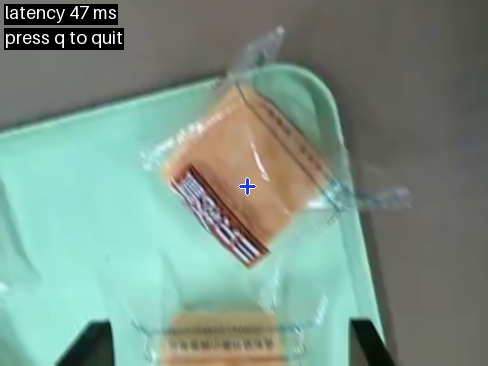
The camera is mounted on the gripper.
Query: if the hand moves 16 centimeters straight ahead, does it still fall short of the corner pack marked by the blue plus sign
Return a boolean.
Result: false
